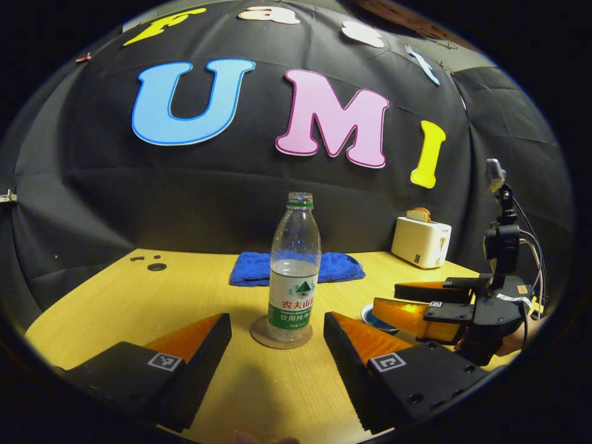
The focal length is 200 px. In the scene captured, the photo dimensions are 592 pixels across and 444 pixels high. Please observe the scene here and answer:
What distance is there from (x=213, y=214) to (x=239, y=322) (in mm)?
323

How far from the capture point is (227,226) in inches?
20.18

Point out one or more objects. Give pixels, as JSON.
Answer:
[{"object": "water bottle", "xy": [293, 271]}]

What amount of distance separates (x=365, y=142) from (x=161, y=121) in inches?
22.60

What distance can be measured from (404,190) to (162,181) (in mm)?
766

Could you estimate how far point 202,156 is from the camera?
0.43m

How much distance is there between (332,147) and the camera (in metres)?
0.51

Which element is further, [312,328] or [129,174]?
[129,174]

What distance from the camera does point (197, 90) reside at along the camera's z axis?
1.165 feet

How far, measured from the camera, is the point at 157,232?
46.1 cm

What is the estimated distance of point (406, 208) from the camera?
65.5cm

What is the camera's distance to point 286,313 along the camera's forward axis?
0.765ft

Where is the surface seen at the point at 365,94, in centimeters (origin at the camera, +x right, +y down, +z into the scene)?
(24.1, -46.5, 48.3)

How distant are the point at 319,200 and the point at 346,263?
0.21 m

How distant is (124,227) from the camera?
1.377ft

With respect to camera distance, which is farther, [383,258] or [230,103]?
[383,258]

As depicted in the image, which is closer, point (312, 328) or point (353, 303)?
point (312, 328)

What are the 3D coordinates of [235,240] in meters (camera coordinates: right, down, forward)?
(-0.169, 0.060, 0.534)
